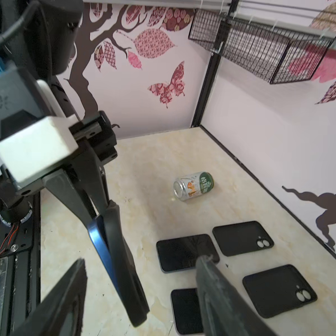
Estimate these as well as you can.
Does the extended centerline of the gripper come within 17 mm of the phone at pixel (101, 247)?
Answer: nope
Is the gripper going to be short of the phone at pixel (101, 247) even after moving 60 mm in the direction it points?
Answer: nope
